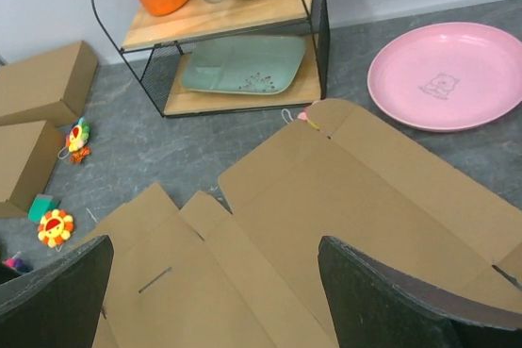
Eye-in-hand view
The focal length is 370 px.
[request] For a two-finger grasp, how wide is the sunflower toy at 56,226? Report lengths in metres. Just the number.
[reply] 0.062
